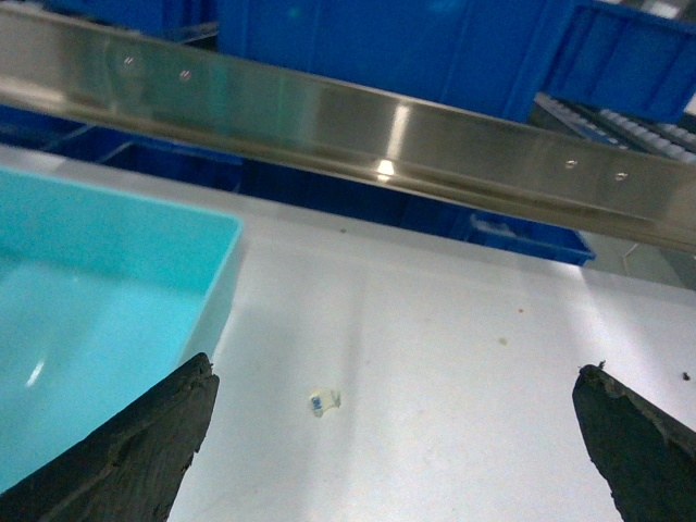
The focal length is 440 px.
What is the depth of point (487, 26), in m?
0.41
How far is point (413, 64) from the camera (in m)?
0.43
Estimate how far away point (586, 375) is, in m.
0.10
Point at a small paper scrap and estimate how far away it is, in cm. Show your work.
Position in the image: (324, 401)
Edges: (311, 405), (341, 397)
Size in pixels = √((341 − 311)² + (405 − 397)²) = 31 px
Actual size ≈ 2.6 cm
Distance = focal length × actual size / size in pixels = 440 × 2.6 / 31 = 36.9 cm
